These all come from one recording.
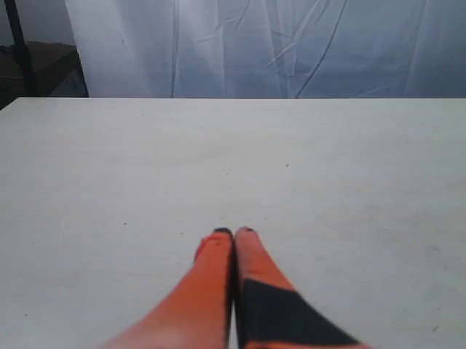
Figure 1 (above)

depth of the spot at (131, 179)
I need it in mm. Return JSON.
{"result_mm": 467}

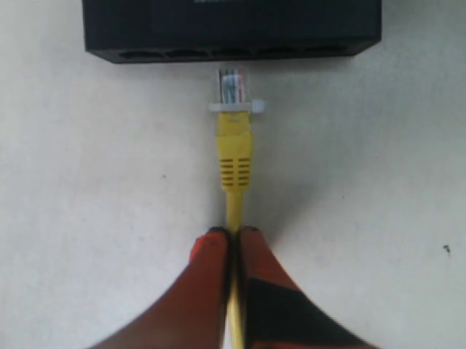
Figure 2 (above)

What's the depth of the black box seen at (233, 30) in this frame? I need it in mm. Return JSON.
{"result_mm": 97}

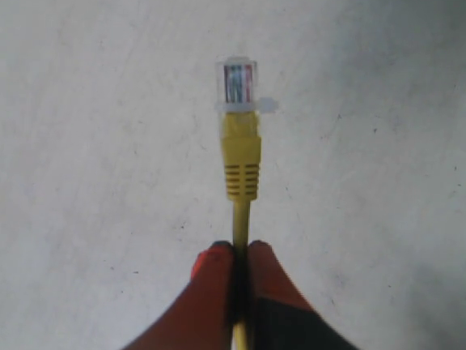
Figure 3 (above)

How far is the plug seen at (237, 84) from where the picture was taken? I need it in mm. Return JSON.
{"result_mm": 104}

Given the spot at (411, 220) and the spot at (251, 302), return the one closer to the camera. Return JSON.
{"result": "spot at (251, 302)"}

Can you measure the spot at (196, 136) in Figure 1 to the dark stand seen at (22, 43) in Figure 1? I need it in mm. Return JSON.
{"result_mm": 472}

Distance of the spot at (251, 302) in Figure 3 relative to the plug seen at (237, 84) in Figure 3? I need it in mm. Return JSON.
{"result_mm": 54}

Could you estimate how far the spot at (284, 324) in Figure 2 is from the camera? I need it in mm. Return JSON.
{"result_mm": 67}

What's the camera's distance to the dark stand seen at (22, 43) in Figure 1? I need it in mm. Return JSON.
{"result_mm": 755}

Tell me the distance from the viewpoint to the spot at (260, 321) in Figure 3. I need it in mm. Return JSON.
{"result_mm": 77}

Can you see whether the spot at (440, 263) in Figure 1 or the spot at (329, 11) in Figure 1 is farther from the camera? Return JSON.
{"result": "spot at (329, 11) in Figure 1"}

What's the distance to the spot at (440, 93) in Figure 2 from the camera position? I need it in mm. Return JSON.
{"result_mm": 122}

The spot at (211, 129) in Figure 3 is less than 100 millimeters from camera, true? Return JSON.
{"result": false}

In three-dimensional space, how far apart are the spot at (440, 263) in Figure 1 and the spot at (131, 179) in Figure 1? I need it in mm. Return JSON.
{"result_mm": 358}

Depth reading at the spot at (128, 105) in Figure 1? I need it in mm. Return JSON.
{"result_mm": 675}

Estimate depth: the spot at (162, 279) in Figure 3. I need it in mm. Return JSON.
{"result_mm": 224}

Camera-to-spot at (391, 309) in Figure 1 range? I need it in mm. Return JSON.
{"result_mm": 305}

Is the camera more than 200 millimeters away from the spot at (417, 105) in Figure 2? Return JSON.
{"result": false}

